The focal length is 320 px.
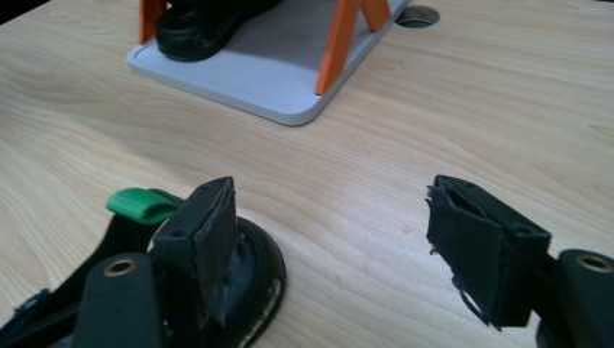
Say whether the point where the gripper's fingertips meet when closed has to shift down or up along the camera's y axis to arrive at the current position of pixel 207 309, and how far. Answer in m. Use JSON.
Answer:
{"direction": "down", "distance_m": 0.022}

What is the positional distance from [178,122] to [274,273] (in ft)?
0.59

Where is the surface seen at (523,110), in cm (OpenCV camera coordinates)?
(16.8, -4.9, 24.1)

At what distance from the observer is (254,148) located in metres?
0.25

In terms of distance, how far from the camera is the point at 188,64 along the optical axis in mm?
320

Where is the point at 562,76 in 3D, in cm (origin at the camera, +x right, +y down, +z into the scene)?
(21.3, -8.2, 25.9)

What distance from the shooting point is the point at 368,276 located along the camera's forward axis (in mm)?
179

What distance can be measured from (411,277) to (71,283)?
15.7cm

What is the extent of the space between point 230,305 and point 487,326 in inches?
5.05

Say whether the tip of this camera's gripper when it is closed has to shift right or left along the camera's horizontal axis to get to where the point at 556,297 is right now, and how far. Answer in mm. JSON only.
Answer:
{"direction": "right", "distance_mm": 40}

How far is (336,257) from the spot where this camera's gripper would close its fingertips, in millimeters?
87

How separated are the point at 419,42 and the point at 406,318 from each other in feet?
0.85

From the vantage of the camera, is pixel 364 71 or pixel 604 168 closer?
pixel 604 168

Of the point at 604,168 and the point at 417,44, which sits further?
the point at 417,44

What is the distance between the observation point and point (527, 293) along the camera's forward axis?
0.07m

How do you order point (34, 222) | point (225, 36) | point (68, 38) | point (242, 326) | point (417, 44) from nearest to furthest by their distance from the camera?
point (242, 326), point (34, 222), point (417, 44), point (225, 36), point (68, 38)

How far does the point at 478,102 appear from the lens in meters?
0.25

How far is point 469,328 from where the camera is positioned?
158 millimetres

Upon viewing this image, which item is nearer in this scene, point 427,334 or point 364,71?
point 427,334

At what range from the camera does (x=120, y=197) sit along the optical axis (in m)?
0.11

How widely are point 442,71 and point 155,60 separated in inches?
11.37

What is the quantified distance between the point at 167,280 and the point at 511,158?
23.0cm

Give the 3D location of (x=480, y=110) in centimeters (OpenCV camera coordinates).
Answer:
(13.7, -5.0, 24.6)

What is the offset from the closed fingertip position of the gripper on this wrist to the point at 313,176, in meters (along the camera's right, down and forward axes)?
(-0.003, -0.007, 0.114)

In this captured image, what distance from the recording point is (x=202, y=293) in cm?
6.9

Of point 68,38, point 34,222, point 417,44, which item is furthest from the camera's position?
point 68,38

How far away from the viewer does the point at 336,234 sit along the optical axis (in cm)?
19.7
